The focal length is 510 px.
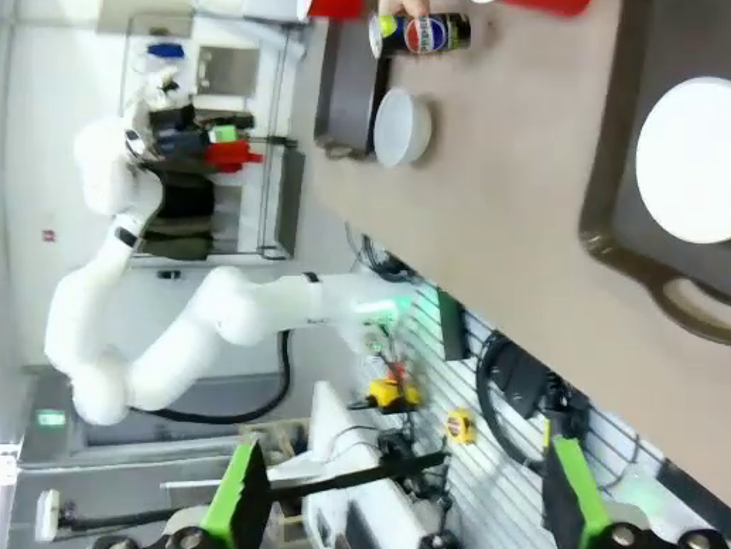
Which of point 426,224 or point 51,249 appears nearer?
point 426,224

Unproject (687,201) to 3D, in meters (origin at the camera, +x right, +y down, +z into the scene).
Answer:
(0.217, -0.053, 0.298)

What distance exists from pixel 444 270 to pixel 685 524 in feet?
1.45

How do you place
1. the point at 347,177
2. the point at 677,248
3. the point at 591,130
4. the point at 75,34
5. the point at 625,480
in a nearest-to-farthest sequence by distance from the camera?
1. the point at 677,248
2. the point at 591,130
3. the point at 625,480
4. the point at 347,177
5. the point at 75,34

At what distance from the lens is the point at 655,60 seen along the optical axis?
36.5 centimetres

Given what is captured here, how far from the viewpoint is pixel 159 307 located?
13.816ft

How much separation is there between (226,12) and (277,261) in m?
2.10

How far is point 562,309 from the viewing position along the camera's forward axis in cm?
48.6

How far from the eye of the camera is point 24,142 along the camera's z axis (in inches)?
121.29

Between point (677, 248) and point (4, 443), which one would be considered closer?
point (677, 248)

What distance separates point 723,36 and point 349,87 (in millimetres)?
727

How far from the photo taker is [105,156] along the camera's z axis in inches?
31.99

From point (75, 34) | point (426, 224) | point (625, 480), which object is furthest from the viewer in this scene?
point (75, 34)

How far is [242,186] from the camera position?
4.03 meters

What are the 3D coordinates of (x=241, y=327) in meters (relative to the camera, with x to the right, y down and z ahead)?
(-0.229, 0.095, 0.918)

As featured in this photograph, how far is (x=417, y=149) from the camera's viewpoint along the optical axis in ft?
2.27

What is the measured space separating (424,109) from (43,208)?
3.69 meters

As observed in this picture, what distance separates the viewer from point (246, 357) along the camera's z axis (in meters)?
4.80

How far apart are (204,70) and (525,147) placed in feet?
11.52

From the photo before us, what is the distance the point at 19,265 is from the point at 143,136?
3551mm

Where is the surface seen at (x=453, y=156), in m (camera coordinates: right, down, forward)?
(0.114, -0.157, 0.659)

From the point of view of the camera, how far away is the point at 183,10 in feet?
10.43
